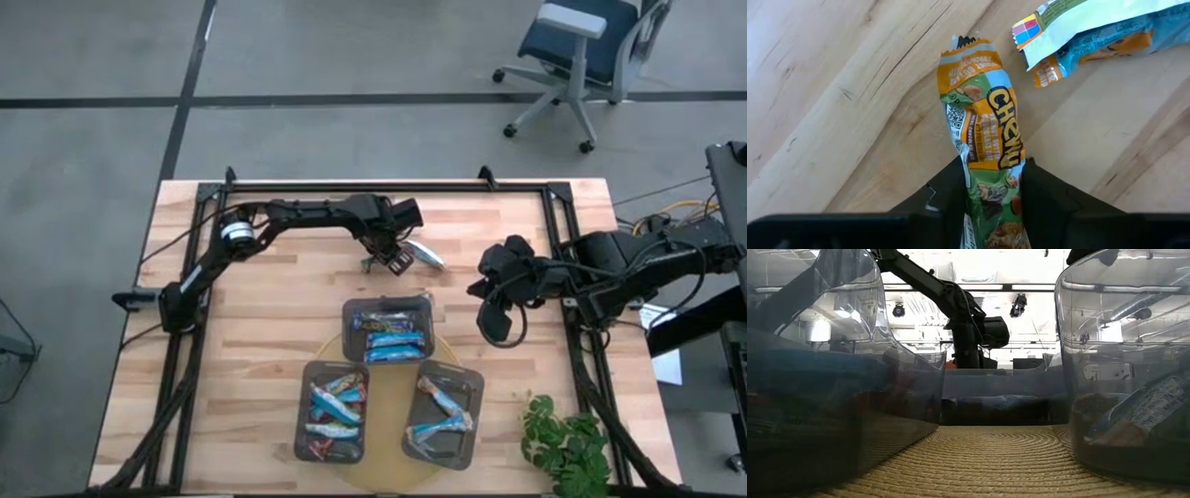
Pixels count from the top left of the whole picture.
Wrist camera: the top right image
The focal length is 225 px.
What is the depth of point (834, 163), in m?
0.107
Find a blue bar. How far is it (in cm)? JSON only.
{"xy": [1107, 31], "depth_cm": 7.7}
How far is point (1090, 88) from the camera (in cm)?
10.0
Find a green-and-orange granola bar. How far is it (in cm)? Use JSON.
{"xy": [985, 138], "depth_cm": 8.0}
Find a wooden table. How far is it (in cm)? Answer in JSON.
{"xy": [851, 82], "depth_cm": 10.1}
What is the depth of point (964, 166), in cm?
8.6
